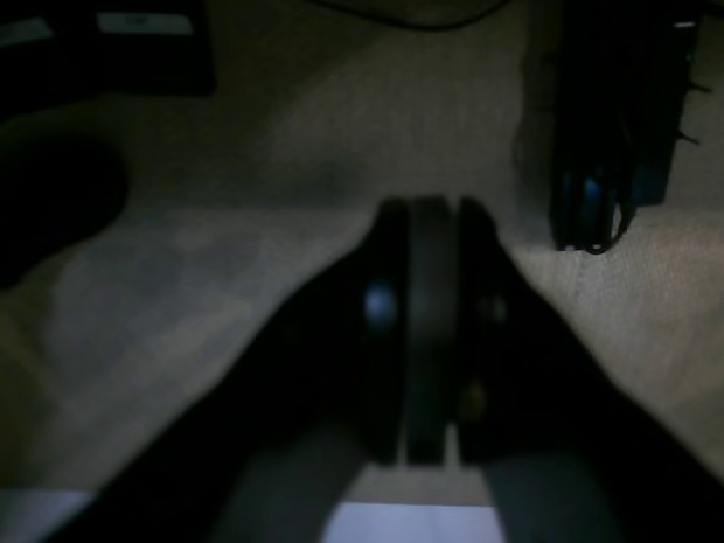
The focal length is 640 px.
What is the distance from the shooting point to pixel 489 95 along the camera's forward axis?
1.793ft

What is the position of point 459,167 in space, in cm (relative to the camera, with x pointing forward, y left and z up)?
(58.3, -9.1, 9.6)

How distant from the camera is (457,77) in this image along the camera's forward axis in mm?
541

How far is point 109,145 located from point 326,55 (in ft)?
0.73

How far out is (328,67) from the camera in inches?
21.60

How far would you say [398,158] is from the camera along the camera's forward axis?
586 millimetres

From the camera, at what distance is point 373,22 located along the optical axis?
1.725 ft

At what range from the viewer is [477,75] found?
0.54 m

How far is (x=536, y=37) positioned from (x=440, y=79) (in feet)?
0.28

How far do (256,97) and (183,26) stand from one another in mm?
86

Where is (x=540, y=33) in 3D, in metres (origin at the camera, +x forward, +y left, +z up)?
(0.516, -0.148, 0.197)

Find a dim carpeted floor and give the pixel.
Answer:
(382, 145)

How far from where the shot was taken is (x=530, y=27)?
51.3 cm

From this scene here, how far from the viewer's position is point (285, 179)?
0.61m

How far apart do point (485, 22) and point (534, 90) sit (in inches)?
2.81
